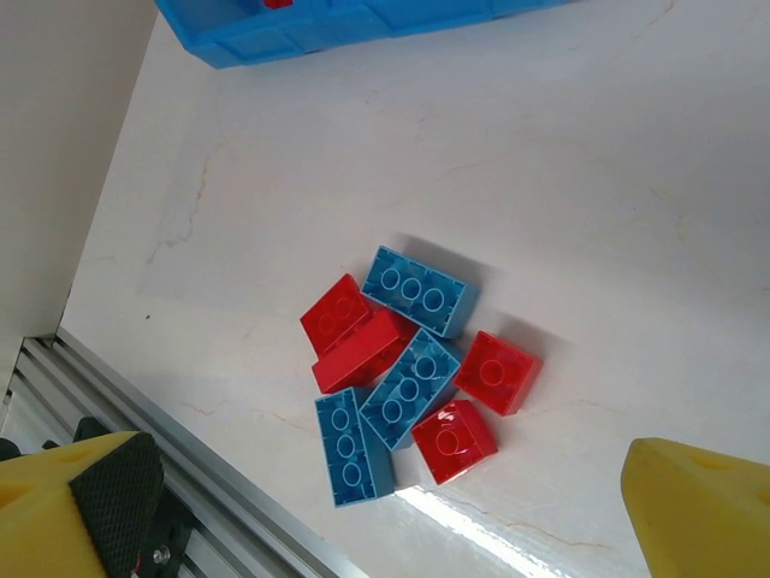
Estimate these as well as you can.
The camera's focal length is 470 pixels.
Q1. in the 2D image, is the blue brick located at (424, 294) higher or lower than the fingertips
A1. In the 2D image, the blue brick located at (424, 294) appears higher than the fingertips.

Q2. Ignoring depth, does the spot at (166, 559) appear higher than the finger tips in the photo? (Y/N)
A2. N.

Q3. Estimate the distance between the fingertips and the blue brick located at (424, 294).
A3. 178 mm in a straight line.

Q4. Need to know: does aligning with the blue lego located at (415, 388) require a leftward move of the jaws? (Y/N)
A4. N

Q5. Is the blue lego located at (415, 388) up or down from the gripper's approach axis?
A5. Move the gripper down.

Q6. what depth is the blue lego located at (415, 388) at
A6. It's about 268 mm away.

